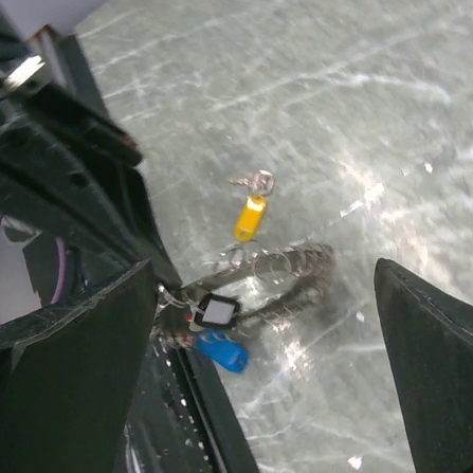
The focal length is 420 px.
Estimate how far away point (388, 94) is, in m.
0.402
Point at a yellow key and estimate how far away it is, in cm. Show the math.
Position in the image: (251, 218)
Edges: (240, 241), (261, 195)
Span in the image = √((261 - 240)² + (241 - 195)²) = 51 px
Real span ≈ 4.9 cm
Distance from the camera = focal length × real span / span in the image = 420 × 4.9 / 51 = 40.4 cm
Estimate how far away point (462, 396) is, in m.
0.080
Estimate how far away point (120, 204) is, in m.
0.233
